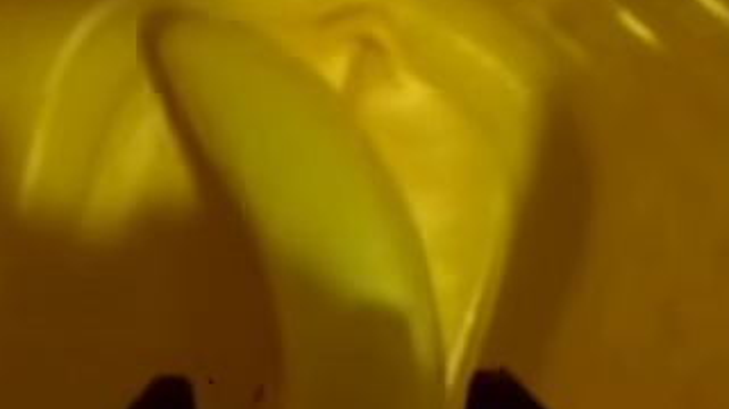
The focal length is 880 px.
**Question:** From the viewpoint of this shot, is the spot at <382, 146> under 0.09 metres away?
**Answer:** no

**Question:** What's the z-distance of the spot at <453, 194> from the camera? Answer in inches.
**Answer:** 7.1 inches

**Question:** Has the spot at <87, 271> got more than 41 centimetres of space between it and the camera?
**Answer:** no

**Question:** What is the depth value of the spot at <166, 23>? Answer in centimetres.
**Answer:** 16.5 centimetres

